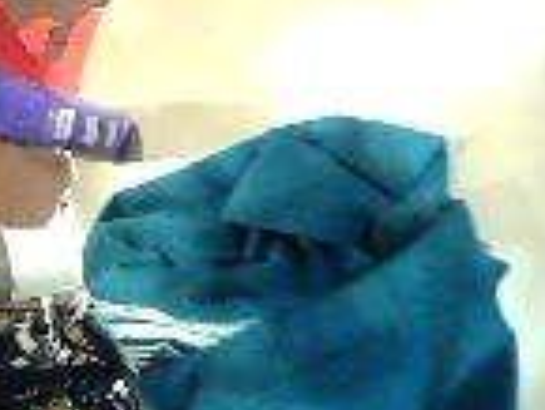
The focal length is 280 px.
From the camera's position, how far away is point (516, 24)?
0.496 ft

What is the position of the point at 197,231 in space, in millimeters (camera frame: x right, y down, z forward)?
(-41, 16, 161)

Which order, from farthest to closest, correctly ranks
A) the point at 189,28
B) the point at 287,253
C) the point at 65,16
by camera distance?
the point at 65,16, the point at 189,28, the point at 287,253

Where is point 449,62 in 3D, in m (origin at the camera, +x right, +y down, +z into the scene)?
(0.141, -0.103, 0.176)

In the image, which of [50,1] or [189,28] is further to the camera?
[50,1]

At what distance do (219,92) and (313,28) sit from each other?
0.336 ft

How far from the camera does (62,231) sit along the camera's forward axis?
38.0 cm

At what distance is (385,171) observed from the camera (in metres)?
0.165

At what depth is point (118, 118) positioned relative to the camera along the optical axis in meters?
0.243

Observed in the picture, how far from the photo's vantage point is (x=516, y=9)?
14.8 cm

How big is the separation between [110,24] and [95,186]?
203 mm

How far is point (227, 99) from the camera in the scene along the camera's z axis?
23.3 cm

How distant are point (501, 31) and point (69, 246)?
57.1cm

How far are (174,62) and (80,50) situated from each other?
34.89 inches

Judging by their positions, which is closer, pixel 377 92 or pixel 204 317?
pixel 204 317

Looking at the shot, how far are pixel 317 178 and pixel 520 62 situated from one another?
19.8 centimetres

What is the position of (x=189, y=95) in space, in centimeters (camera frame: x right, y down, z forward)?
(-8.0, -9.7, 24.6)

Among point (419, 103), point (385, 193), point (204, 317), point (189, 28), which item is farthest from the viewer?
point (189, 28)

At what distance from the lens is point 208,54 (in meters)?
0.238

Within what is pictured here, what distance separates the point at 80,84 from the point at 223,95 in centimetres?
21.7

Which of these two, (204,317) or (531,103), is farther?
(531,103)

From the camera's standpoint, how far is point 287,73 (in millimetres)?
216

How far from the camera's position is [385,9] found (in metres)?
0.186
